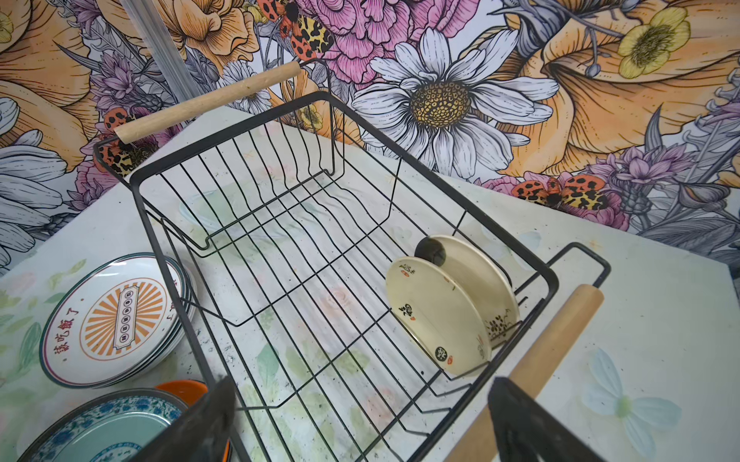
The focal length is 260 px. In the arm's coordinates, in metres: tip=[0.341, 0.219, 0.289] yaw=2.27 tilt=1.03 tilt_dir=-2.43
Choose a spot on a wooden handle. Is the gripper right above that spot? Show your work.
Wooden handle: at (147, 126)
Spot straight below the gripper: (365, 413)
Offset right in the image ≈ -0.263 m
Offset up in the image ≈ 0.281 m
Image right, in the arm's axes = (cos(yaw), sin(yaw)) = (cos(2.27), sin(2.27)) = (-0.644, 0.765)
Image up, in the arm's axes = (-sin(yaw), cos(yaw)) = (-0.765, -0.644)
Move = offset right × image right + offset up × image up = -0.263 × (-0.644, 0.765) + 0.281 × (-0.765, -0.644) = (-0.046, -0.382) m
New position = tip + move = (0.341, 0.219) + (-0.046, -0.382) = (0.295, -0.163) m
Distance to move = √((-0.046)² + (-0.382)²) = 0.385 m
Lined up (within 0.02 m)? 0.385 ≥ 0.02, so no
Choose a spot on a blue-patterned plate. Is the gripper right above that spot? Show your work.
Blue-patterned plate: at (104, 432)
Spot straight below the gripper: (365, 413)
Offset right in the image ≈ -0.299 m
Offset up in the image ≈ -0.015 m
Image right, in the arm's axes = (cos(yaw), sin(yaw)) = (cos(2.27), sin(2.27)) = (-0.644, 0.765)
Image up, in the arm's axes = (-sin(yaw), cos(yaw)) = (-0.765, -0.644)
Move = offset right × image right + offset up × image up = -0.299 × (-0.644, 0.765) + (-0.015) × (-0.765, -0.644) = (0.204, -0.219) m
New position = tip + move = (0.341, 0.219) + (0.204, -0.219) = (0.545, 0.000) m
Distance to move = √(0.204² + (-0.219)²) = 0.299 m
Lined up (within 0.02 m)? 0.299 ≥ 0.02, so no
